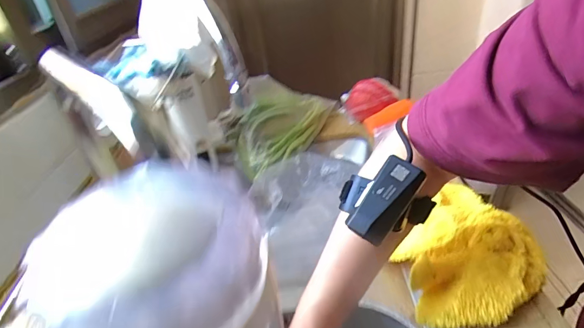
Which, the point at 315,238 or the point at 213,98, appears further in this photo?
the point at 213,98

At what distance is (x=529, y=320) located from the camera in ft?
1.096

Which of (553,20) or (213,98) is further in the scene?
(213,98)

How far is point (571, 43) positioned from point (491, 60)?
52mm

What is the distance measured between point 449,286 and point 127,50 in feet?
1.680

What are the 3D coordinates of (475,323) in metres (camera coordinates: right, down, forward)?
(0.175, 0.152, 0.328)

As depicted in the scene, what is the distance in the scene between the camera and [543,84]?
8.01 inches

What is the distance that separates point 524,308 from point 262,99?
1.613 ft

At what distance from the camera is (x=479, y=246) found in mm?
367

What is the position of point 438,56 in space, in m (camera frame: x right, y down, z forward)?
(0.581, -0.430, 1.370)

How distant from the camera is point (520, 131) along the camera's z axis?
222mm

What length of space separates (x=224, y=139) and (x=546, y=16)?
51.5cm

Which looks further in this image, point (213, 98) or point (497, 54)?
point (213, 98)

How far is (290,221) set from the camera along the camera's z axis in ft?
1.561

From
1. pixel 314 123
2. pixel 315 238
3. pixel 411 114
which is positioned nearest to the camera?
pixel 411 114

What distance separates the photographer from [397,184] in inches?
10.39

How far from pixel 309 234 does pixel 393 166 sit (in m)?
0.222

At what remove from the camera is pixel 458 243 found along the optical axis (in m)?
0.380

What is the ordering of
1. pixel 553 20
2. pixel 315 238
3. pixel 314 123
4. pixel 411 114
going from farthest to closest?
pixel 314 123 → pixel 315 238 → pixel 411 114 → pixel 553 20

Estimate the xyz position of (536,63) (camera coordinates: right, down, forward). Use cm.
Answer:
(14.4, -5.9, 20.2)

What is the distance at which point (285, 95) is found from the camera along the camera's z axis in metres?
0.672

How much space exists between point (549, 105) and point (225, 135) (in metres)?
0.503

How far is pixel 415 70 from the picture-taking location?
4.469 ft
